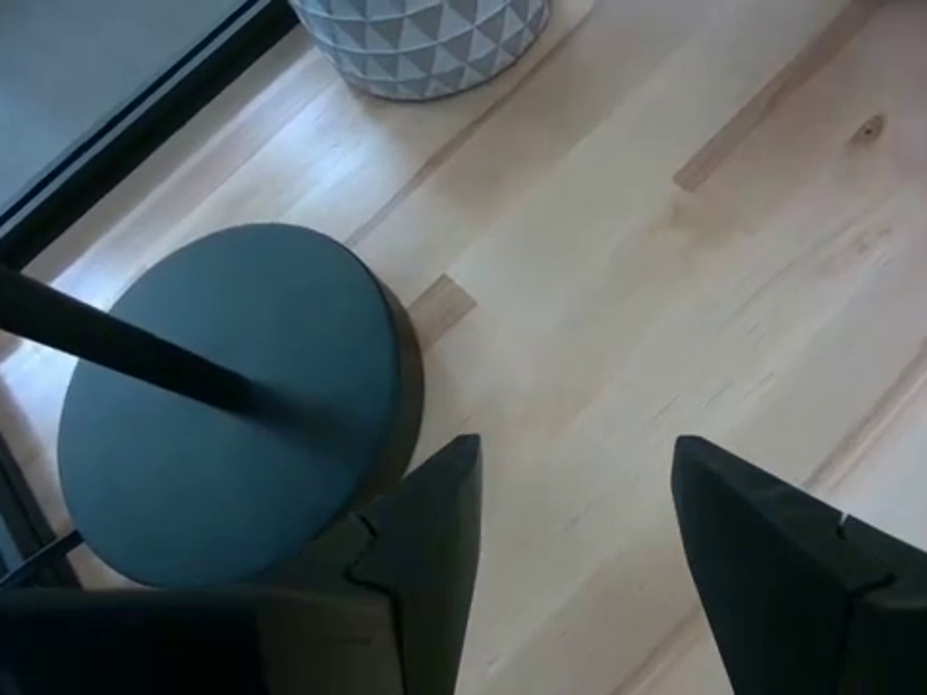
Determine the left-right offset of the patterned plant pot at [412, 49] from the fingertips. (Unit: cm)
Left: 5.9 centimeters.
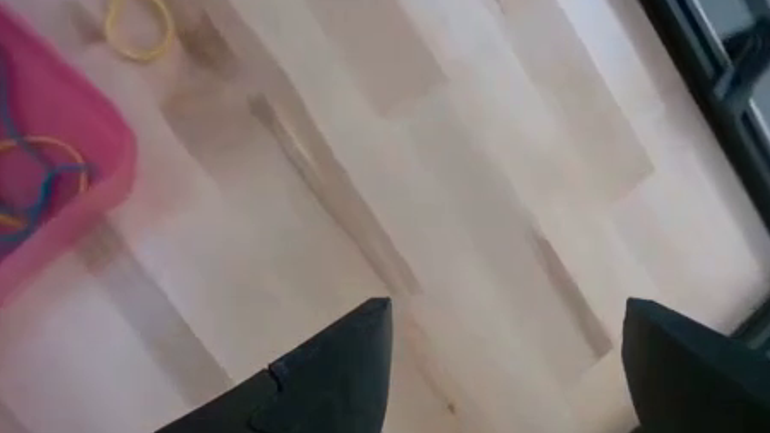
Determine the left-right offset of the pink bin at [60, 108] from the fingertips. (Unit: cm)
Left: 18.9 centimeters.
